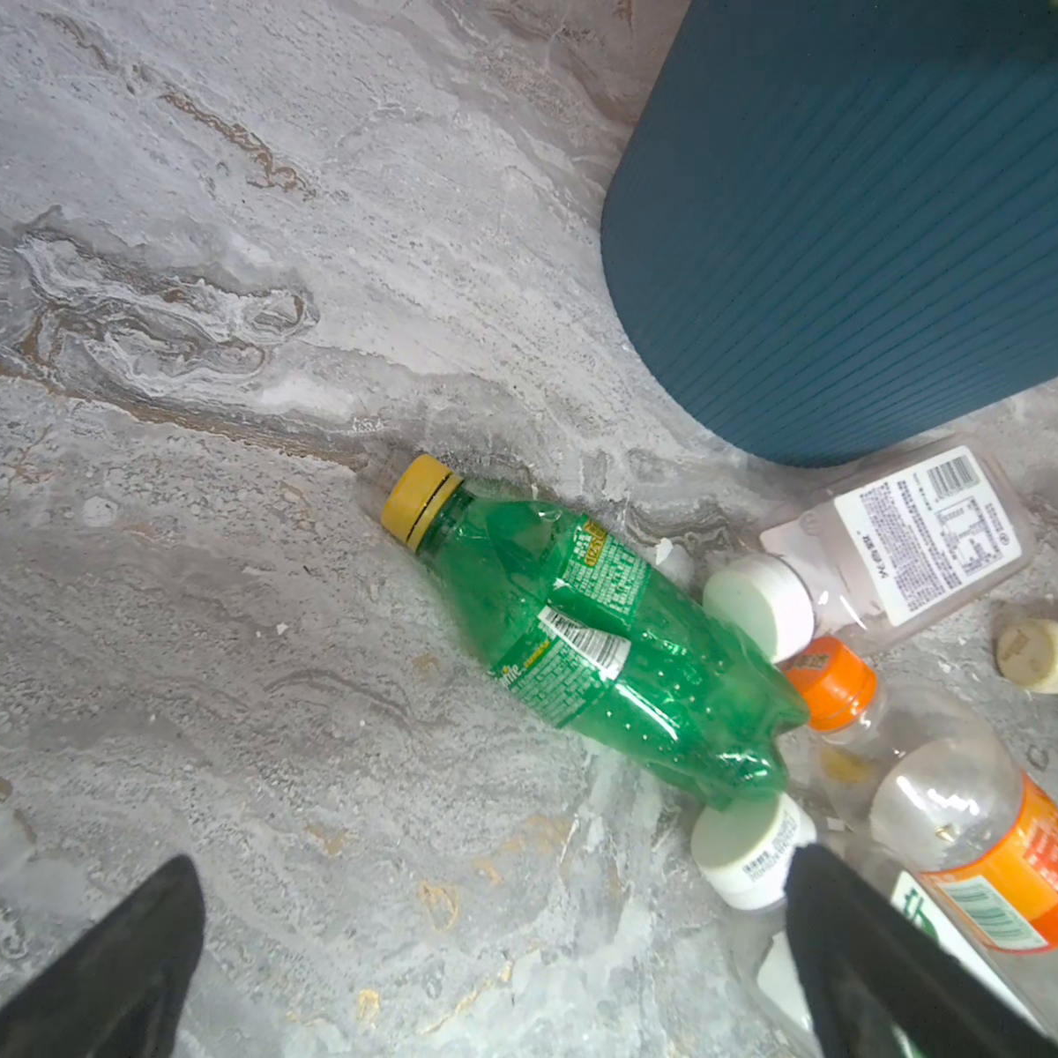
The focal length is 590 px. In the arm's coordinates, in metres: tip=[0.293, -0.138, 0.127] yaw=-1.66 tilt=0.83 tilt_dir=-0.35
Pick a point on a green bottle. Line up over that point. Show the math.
Green bottle: pixel (596, 641)
Going straight down, the gripper lands at: (392, 821)
Gap right in the image ~ 0.056 m
Gap up in the image ~ 0.051 m
Image right, in the arm's axes = (cos(yaw), sin(yaw)) = (cos(-1.66), sin(-1.66)) = (-0.089, -0.996)
Image up, in the arm's axes = (-sin(yaw), cos(yaw)) = (0.996, -0.089)
Move = gap right * image right + gap up * image up = 0.056 * (-0.089, -0.996) + 0.051 * (0.996, -0.089) = (0.046, -0.060) m
New position = tip + move = (0.293, -0.138) + (0.046, -0.060) = (0.339, -0.198) m
Distance to move = sqrt(0.046**2 + (-0.060)**2) = 0.076 m
Already lined up (within 0.02 m)? 0.076 >= 0.02, so no
